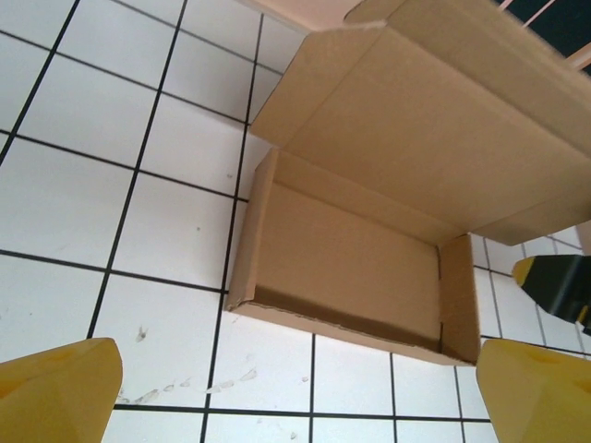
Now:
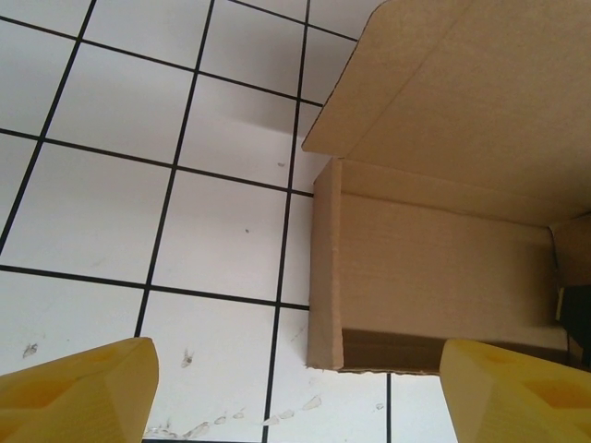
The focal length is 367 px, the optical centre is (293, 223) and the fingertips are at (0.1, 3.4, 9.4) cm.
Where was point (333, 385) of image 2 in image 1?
[267, 360]
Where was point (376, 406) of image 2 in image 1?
[302, 379]
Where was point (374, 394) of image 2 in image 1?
[300, 369]
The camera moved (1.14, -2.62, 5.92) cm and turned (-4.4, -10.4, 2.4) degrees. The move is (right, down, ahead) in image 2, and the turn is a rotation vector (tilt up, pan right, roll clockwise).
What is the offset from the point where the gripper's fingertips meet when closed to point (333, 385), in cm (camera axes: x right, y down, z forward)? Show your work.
Same point in image 1: (267, 360)
Lens distortion: small
With the camera's turn undone = (267, 360) rotated by (4.4, 10.4, -2.4) degrees = (339, 329)
Disparity in y = 329 − 385 = -56 px
Pixels from centre = 329 − 223 = 106 px
Depth = (focal length × move down − pixels from centre × move ahead) ÷ disparity = (367 × (-2.62) − 106 × 5.92) ÷ (-56) = (-961.54 − 627.52) ÷ (-56) = -1589.06 ÷ (-56) = 28.4 cm
Right of the camera = (x − centre x) × depth ÷ focal length = (333 − 293) × 28.4 ÷ 367 = 3.1 cm
Down from the camera = (y − centre y) × depth ÷ focal length = (385 − 223) × 28.4 ÷ 367 = 12.5 cm
From the fingertips = (right, down, depth) − fingertips = (3.1, 12.5, 28.4) − (0.1, 3.4, 9.4) = (3.0, 9.1, 19.0) cm
Is that point where the fingertips would close? no
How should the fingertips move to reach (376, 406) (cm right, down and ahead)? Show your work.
Same point in image 1: (302, 379)
Lens distortion: small
With the camera's turn undone = (302, 379) rotated by (4.4, 10.4, -2.4) degrees = (374, 348)
Disparity in y = 348 − 406 = -58 px
Pixels from centre = 348 − 223 = 125 px
Depth = (focal length × move down − pixels from centre × move ahead) ÷ disparity = (367 × (-2.62) − 125 × 5.92) ÷ (-58) = (-961.54 − 740) ÷ (-58) = -1701.54 ÷ (-58) = 29.3 cm
Right of the camera ≈ 6.7 cm
Down from the camera ≈ 14.8 cm
From the fingertips = (right, down, depth) − fingertips = (6.7, 14.8, 29.3) − (0.1, 3.4, 9.4) = (6.6, 11.4, 19.9) cm
Is that point where the fingertips would close? no
